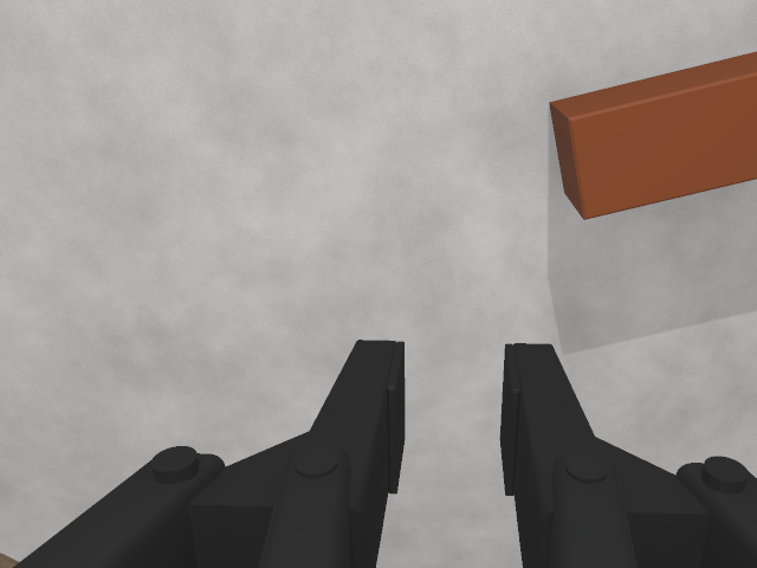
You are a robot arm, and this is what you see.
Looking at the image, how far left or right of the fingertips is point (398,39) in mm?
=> left: 29 millimeters
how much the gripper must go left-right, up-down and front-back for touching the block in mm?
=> right: 112 millimeters; up: 19 millimeters; forward: 197 millimeters
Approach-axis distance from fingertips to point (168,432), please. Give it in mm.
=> 240 millimeters
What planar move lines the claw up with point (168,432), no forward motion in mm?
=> left: 179 millimeters; down: 169 millimeters
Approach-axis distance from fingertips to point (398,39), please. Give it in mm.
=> 235 millimeters
